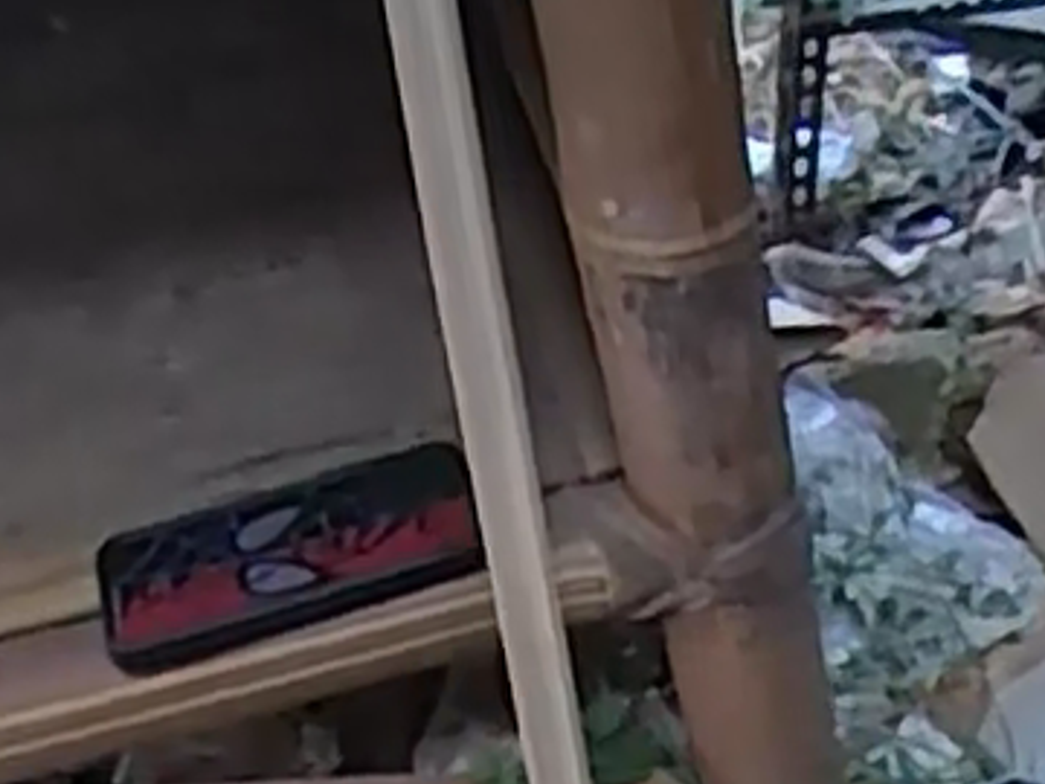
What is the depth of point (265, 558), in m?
0.818
